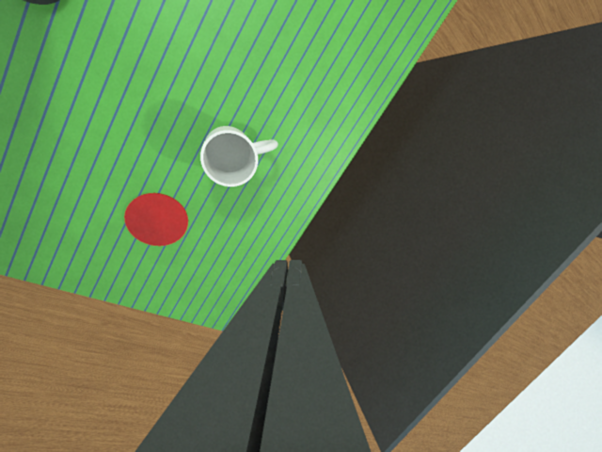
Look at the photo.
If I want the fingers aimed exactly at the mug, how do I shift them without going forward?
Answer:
11 centimeters to the left; 4 centimeters up
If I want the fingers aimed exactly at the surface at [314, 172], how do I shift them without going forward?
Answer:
2 centimeters to the right; 1 centimeter up
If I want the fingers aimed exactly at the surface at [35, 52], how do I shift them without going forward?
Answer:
32 centimeters to the left; 17 centimeters up
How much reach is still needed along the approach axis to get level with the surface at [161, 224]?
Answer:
29 centimeters
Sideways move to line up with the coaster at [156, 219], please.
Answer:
24 centimeters to the left
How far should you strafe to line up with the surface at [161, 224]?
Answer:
23 centimeters to the left
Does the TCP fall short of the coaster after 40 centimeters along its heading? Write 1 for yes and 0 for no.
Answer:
0
